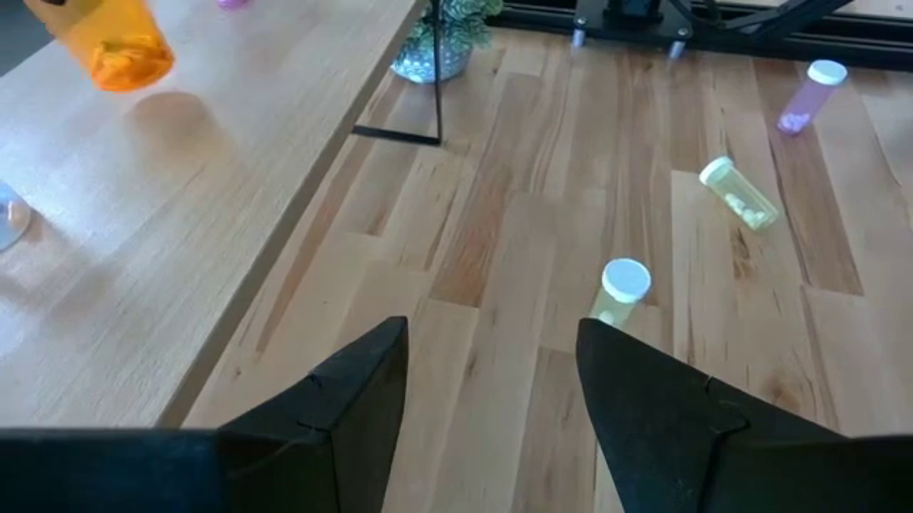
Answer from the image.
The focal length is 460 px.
### If a scanner read this picture from top to bottom, which of the orange bottle @ (106, 29) or the yellow-green bottle @ (625, 275) would get scanned last?
the yellow-green bottle

### Which way should the gripper move sideways to back away from the yellow-green bottle @ (625, 275), left or right, from the camera's view?
left

### If a robot used the yellow-green bottle @ (625, 275)'s position as its estimate of where the orange bottle @ (106, 29) is, which way would that estimate be off in the image, left or right?
right

